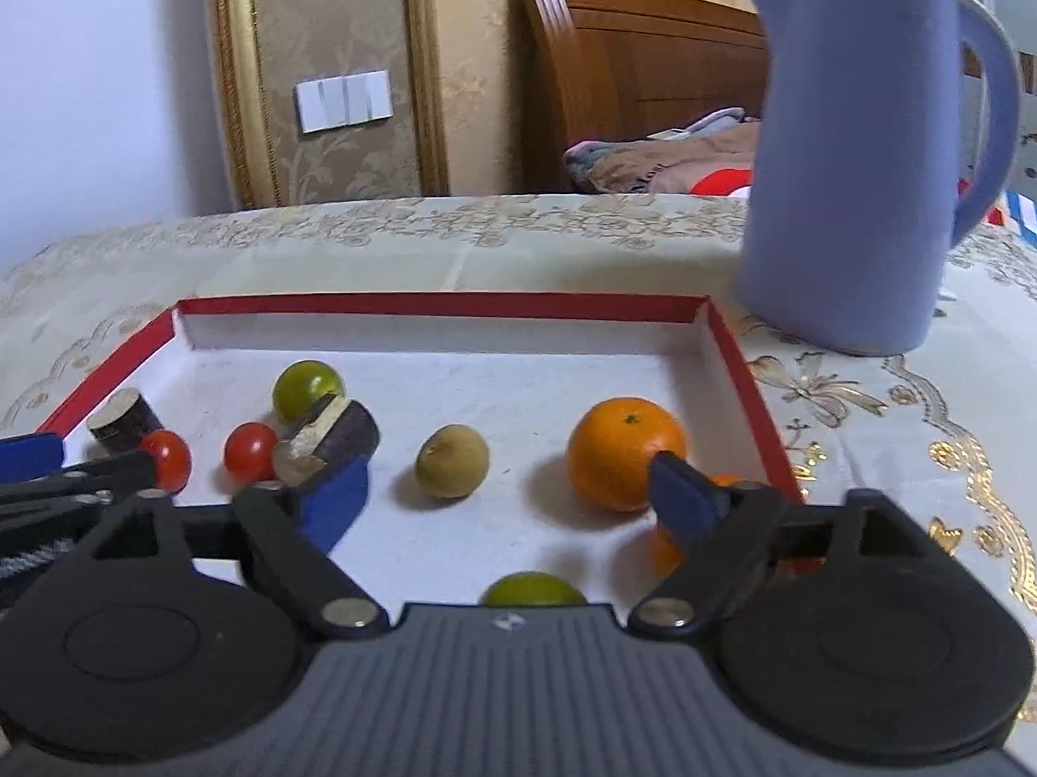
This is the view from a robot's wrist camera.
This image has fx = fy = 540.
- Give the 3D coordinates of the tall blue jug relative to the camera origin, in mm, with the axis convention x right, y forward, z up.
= (197, 252, 62)
